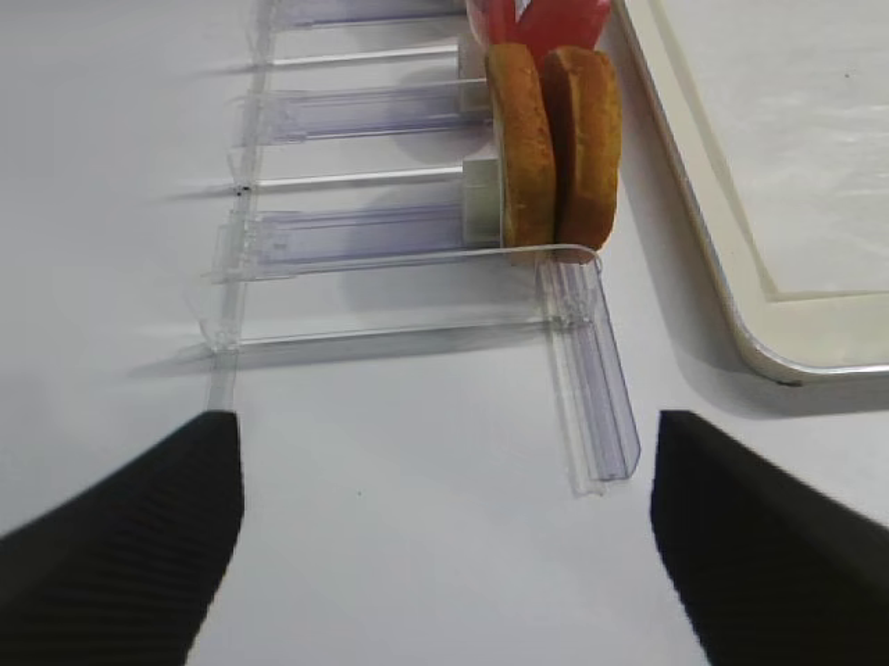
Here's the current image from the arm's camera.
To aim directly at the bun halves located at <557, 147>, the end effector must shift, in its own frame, up.
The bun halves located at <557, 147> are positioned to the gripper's right.
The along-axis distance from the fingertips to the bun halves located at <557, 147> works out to 0.182 metres.
